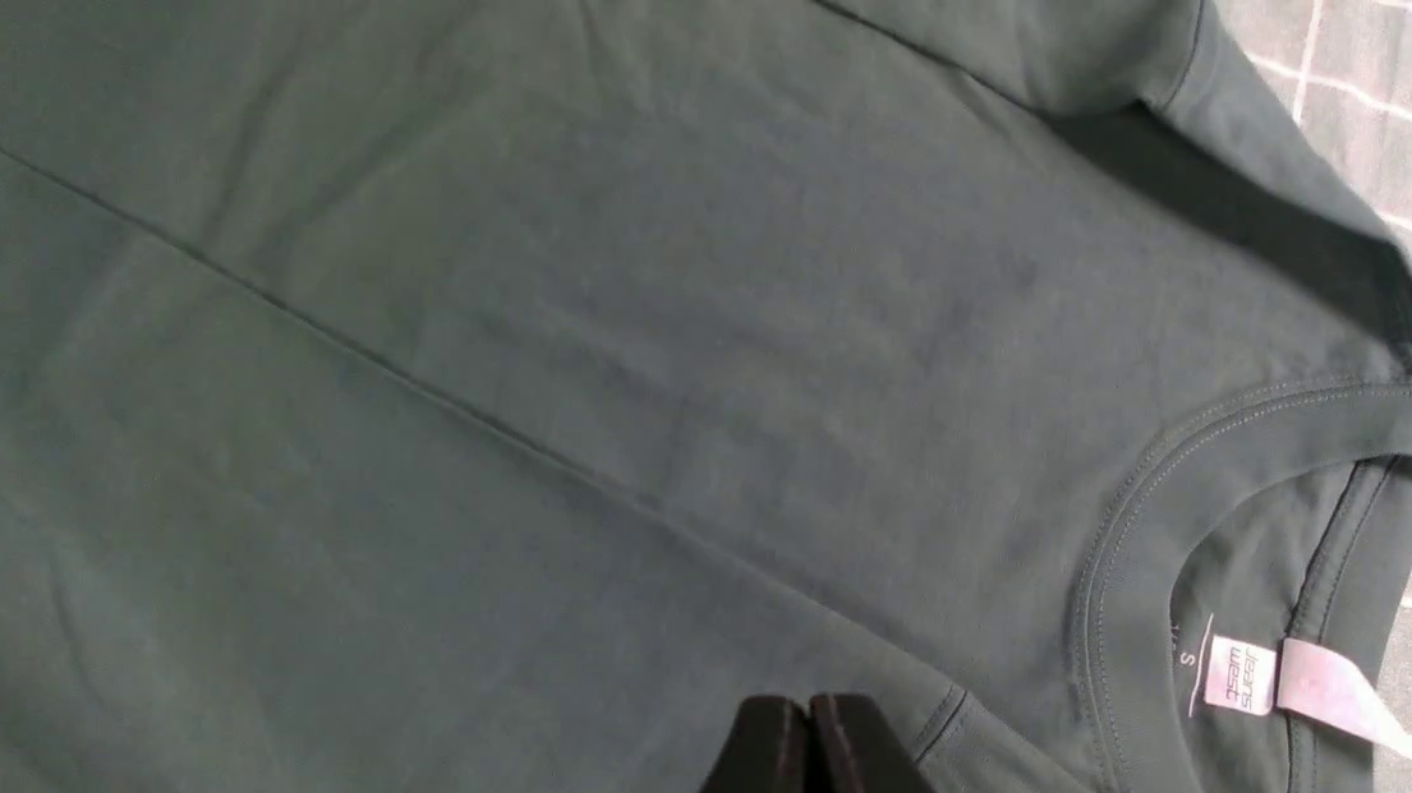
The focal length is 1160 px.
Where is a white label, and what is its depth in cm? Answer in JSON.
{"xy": [1256, 678], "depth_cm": 33.9}
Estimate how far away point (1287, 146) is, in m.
0.38
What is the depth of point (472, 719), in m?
0.30
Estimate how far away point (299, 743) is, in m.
0.29
